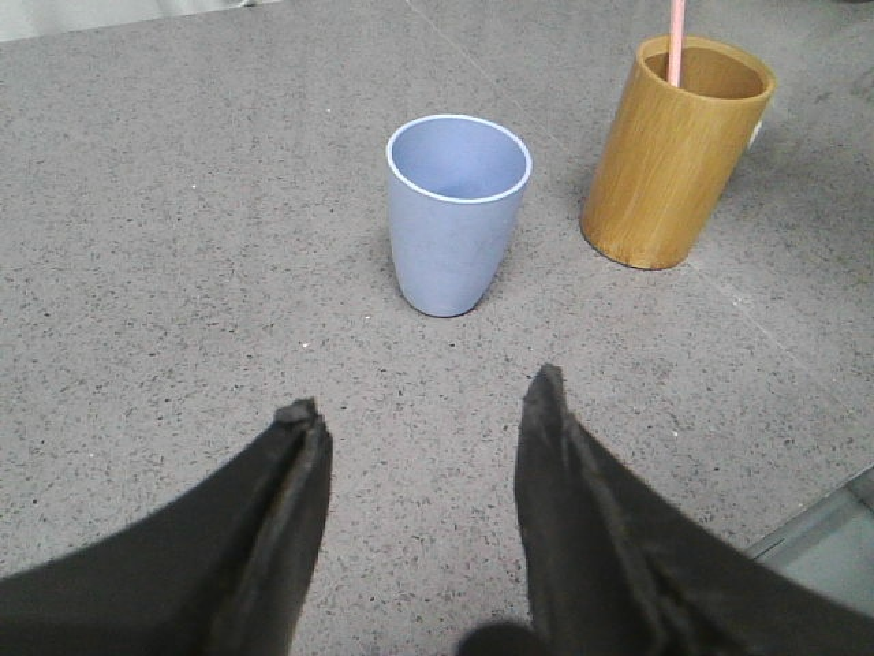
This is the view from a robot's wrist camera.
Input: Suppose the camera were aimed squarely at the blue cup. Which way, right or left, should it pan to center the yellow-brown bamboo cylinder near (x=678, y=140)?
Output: right
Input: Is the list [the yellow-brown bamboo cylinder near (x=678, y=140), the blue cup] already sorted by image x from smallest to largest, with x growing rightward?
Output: no
